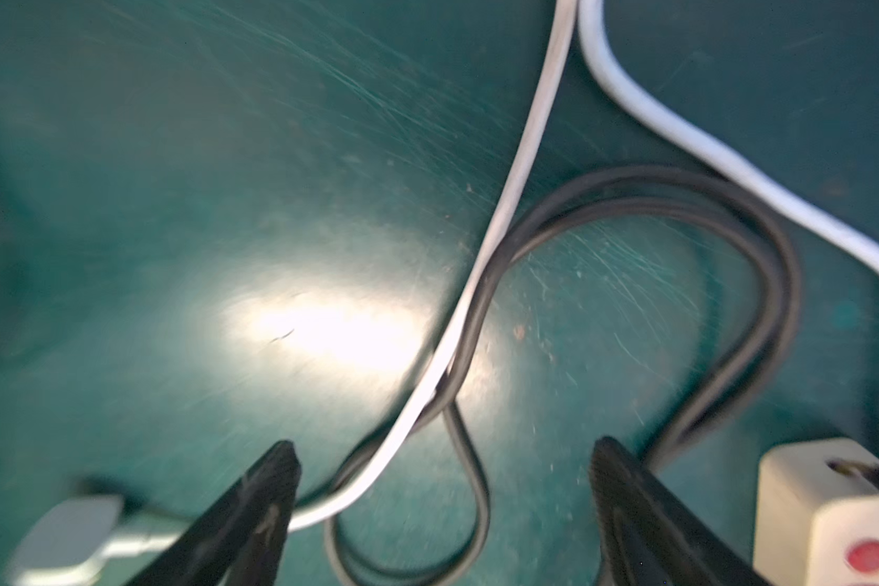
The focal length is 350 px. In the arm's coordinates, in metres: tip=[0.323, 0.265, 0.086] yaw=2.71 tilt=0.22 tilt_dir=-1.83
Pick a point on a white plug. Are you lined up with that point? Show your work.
White plug: pixel (74, 539)
Going straight down, the gripper lands at: (445, 345)
Offset right in the image: about -0.188 m
Offset up in the image: about -0.099 m
Image right, in the arm's axes = (cos(yaw), sin(yaw)) = (cos(2.71), sin(2.71)) = (-0.908, 0.418)
Image up, in the arm's axes = (-sin(yaw), cos(yaw)) = (-0.418, -0.908)
Move = offset right * image right + offset up * image up = -0.188 * (-0.908, 0.418) + (-0.099) * (-0.418, -0.908) = (0.212, 0.011) m
New position = tip + move = (0.323, 0.265) + (0.212, 0.011) = (0.535, 0.276) m
Length of the move = sqrt(0.212^2 + 0.011^2) = 0.212 m
Lined up (within 0.02 m)? 0.212 >= 0.02, so no
